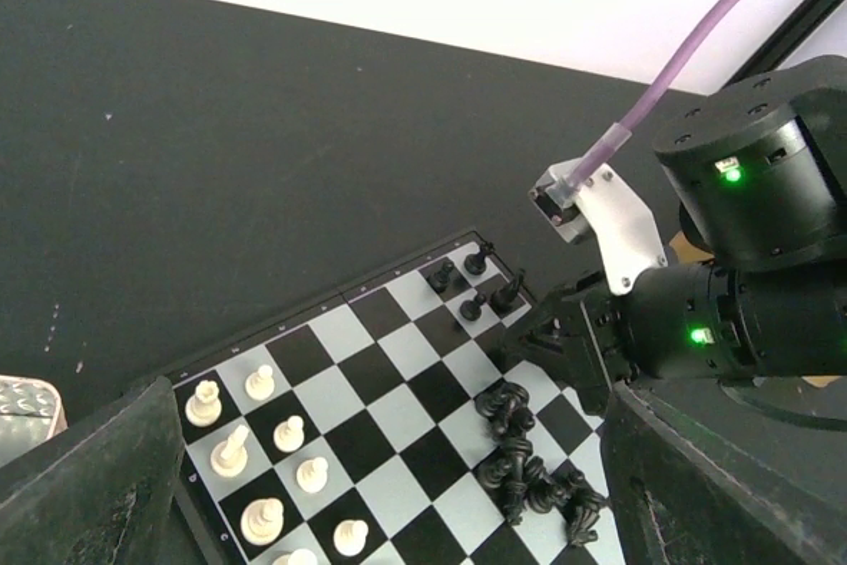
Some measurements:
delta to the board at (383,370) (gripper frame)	8 millimeters left / 160 millimeters down / 203 millimeters forward
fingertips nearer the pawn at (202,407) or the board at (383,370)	the pawn
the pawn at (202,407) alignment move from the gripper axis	100 millimeters left / 138 millimeters down
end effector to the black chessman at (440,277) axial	275 millimeters
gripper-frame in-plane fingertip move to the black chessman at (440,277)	31 millimeters right / 136 millimeters down
